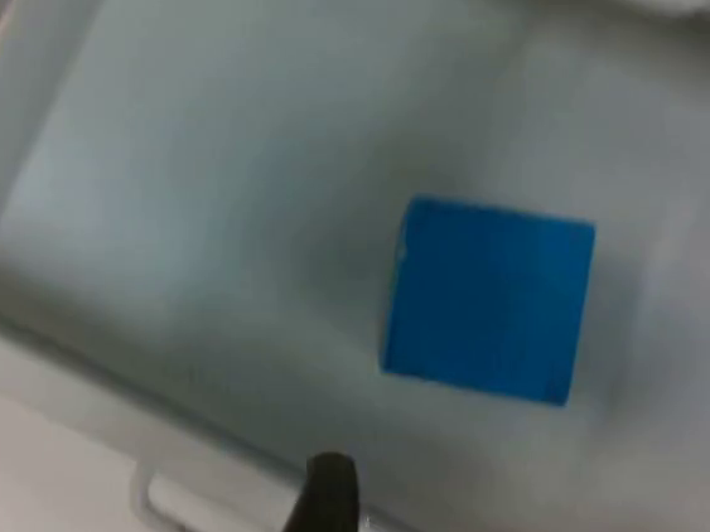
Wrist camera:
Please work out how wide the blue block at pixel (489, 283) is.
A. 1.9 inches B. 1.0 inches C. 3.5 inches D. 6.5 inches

A

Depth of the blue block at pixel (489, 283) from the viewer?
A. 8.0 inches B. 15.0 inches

A

